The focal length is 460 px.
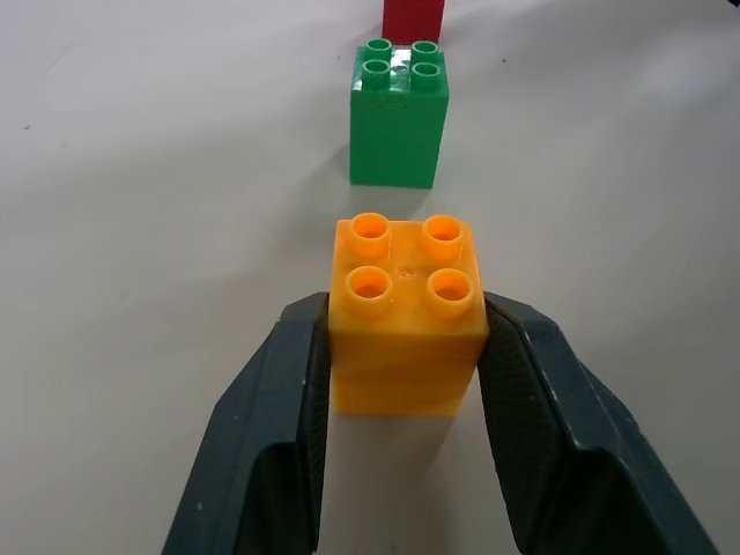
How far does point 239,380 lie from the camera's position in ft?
0.224

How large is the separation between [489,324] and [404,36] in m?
0.214

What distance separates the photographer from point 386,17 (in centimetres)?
24.1

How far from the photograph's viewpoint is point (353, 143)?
0.539ft

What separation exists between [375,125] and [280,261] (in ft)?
0.190

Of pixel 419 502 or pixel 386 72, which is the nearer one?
pixel 419 502

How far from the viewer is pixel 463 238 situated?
0.317 ft

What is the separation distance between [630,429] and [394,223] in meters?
0.063

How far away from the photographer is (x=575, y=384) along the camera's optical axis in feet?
0.216

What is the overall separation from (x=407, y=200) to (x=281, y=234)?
0.050 metres

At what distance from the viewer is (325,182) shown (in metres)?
0.181

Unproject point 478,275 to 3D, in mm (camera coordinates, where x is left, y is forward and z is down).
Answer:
(-23, 96, -1)

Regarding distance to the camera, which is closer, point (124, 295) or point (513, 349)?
point (513, 349)

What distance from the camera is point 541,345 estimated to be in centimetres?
7.3

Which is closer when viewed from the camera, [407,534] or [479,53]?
[407,534]

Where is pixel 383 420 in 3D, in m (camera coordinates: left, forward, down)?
(-0.003, 0.106, 0.033)

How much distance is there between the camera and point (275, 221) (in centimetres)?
16.6
